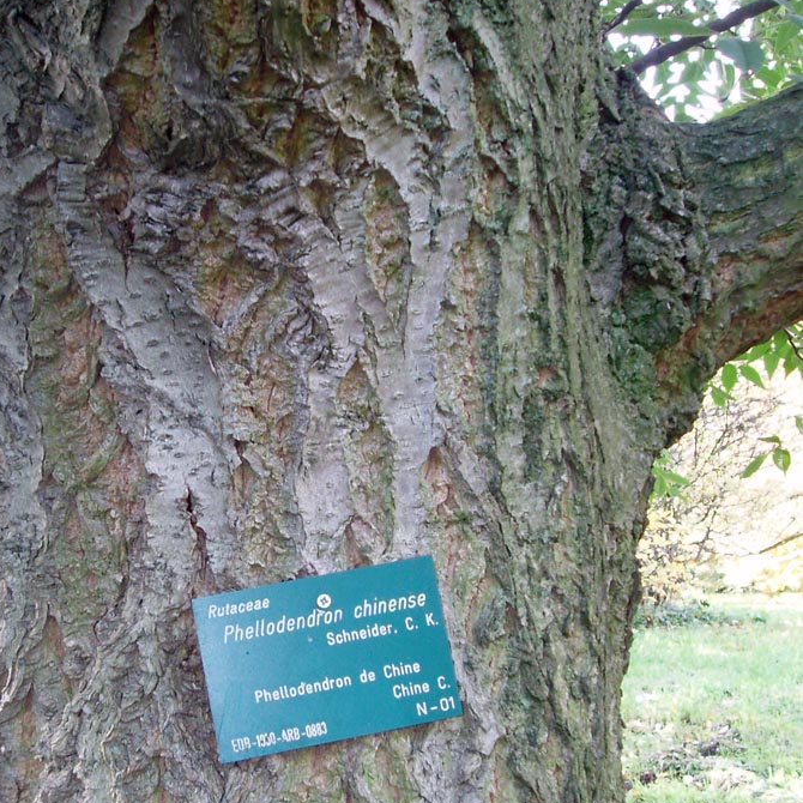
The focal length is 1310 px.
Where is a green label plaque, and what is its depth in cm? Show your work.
Pixel: (325, 658)
Edges: (207, 682), (445, 634)
Size in the image = √((445 − 207)² + (682 − 634)²) = 243 px
Real size ≈ 15.3 cm
Depth = focal length × real size ÷ size in the image = 1310 × 15.3 ÷ 243 = 82.5 cm
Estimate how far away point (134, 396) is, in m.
0.873
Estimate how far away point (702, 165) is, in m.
1.040
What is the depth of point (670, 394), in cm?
105.7
